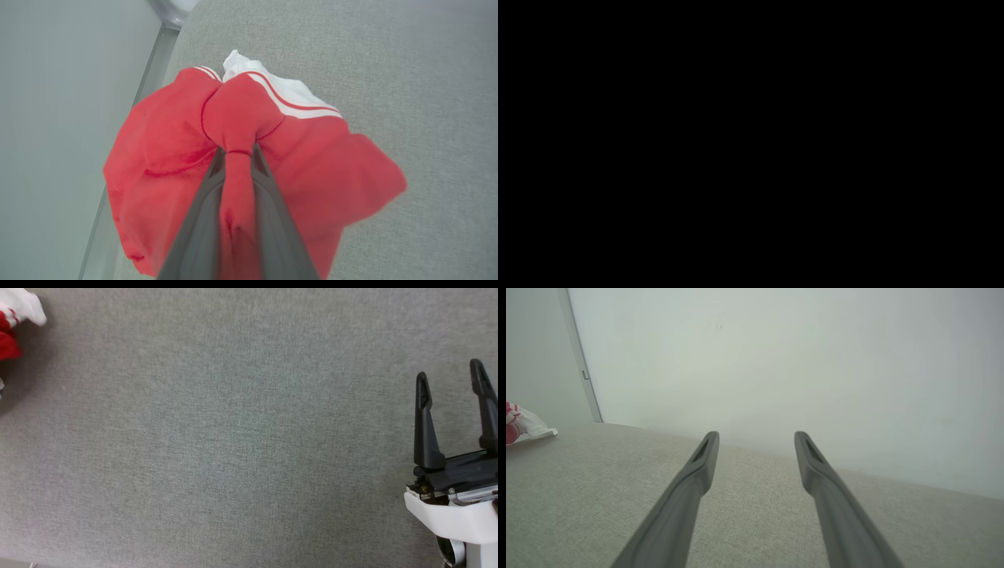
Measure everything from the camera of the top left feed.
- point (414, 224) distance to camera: 18.3 cm
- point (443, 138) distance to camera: 19.5 cm
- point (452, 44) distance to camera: 22.2 cm
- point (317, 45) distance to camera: 23.4 cm
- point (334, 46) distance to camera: 23.2 cm
